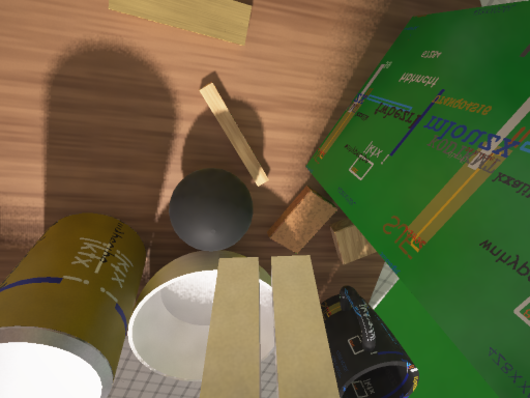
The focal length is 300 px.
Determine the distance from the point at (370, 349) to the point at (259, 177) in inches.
6.4 in

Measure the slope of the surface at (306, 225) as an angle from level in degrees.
0°

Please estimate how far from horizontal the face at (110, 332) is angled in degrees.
90°

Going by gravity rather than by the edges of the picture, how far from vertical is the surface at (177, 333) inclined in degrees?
33°

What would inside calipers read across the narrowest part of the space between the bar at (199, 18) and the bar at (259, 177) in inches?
1.0 in

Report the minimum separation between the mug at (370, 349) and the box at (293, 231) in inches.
2.0 in

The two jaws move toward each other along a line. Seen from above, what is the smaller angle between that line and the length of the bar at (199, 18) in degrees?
15°

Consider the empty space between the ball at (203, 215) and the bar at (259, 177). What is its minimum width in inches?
0.5 in

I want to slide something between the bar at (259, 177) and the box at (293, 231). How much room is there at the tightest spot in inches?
1.2 in

